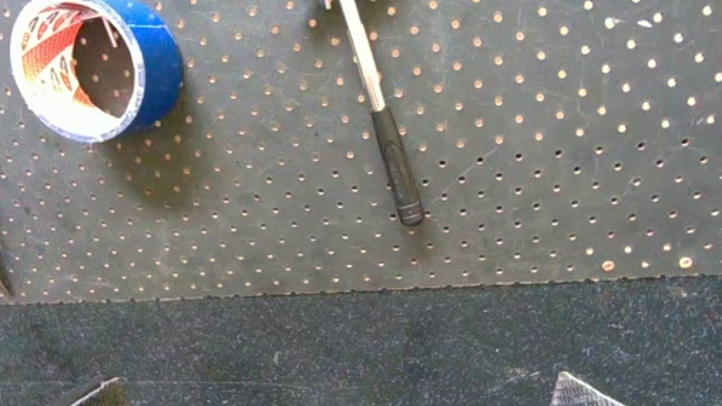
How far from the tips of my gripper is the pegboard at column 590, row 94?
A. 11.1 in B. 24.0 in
A. 11.1 in
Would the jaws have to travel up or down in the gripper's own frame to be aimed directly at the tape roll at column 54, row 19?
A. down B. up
B. up
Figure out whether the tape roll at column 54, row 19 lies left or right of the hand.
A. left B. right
A. left
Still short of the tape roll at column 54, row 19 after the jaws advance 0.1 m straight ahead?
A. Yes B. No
A. Yes
